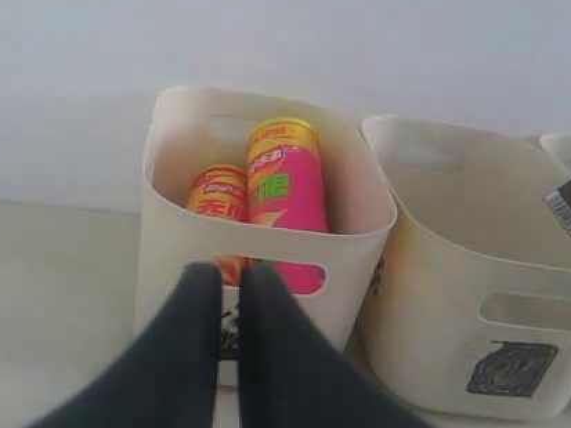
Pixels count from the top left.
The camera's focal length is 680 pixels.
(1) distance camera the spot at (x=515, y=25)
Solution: 24.3 inches
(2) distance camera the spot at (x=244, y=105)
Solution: 24.7 inches
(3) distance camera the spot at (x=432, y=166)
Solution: 26.7 inches
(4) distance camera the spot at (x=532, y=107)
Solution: 26.2 inches
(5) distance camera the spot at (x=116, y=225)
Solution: 25.8 inches
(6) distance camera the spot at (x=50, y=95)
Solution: 24.0 inches
